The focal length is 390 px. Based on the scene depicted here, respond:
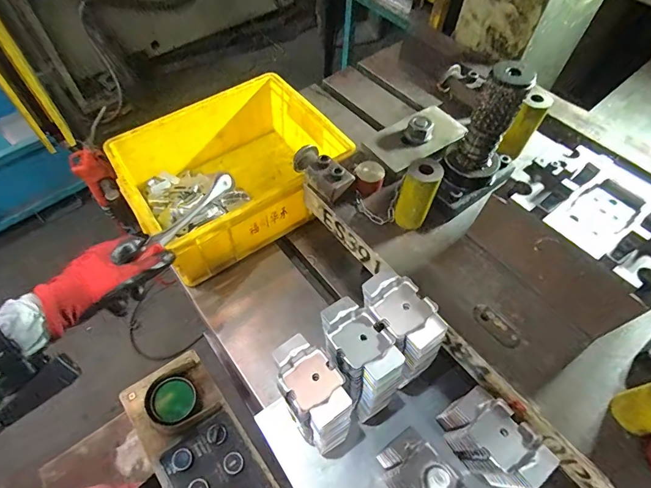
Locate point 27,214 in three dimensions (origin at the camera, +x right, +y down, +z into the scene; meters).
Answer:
(-1.491, -0.149, 1.813)

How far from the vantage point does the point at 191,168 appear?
74.4 cm

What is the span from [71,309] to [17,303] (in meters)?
0.047

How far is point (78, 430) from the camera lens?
144.7 centimetres

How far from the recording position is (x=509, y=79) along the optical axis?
43.1 centimetres

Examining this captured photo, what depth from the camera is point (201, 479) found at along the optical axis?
0.567 m

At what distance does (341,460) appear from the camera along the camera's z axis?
496 mm

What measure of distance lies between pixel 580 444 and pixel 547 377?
0.065 m

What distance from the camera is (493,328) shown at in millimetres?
467

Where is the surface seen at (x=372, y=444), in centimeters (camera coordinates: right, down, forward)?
(5.8, 26.0, 50.9)

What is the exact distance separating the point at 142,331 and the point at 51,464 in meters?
0.541

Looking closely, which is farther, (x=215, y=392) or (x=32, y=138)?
(x=32, y=138)

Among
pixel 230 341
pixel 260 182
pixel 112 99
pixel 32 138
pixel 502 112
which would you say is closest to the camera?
pixel 502 112

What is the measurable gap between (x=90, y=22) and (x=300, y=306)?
8.024 ft

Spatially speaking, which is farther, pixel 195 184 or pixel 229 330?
pixel 195 184

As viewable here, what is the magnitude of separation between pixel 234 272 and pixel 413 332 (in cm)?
33.9

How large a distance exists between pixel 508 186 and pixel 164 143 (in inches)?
21.86

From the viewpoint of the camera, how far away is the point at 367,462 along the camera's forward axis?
1.628ft

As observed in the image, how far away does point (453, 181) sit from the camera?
1.800 ft

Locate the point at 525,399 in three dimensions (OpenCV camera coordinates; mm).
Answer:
(205, 161, 423)

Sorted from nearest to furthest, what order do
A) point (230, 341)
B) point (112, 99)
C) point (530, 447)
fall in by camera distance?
point (530, 447) < point (230, 341) < point (112, 99)

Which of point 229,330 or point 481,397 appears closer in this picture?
point 481,397

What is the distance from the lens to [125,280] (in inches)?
15.50
